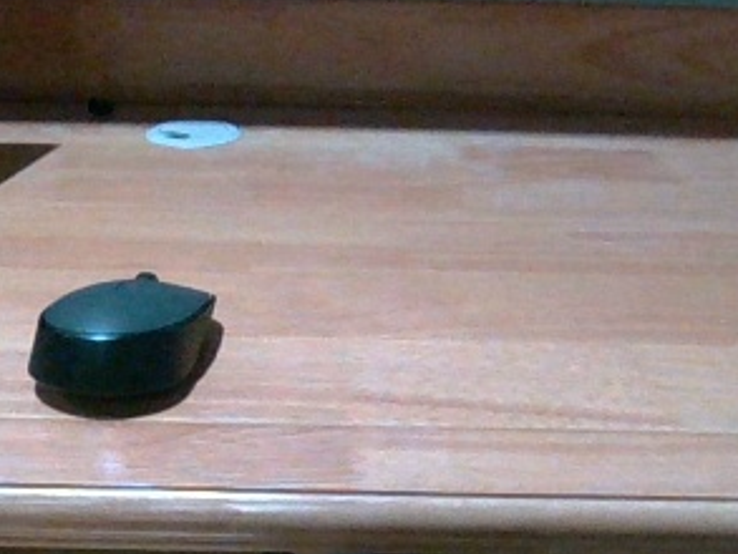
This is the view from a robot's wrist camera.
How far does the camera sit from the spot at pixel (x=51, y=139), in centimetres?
67.0
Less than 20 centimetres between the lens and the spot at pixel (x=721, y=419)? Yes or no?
No
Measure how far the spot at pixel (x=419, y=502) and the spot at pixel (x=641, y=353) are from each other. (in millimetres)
145
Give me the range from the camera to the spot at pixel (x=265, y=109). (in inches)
29.8
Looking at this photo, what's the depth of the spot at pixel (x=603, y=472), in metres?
0.331
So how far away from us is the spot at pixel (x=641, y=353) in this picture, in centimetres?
41.4
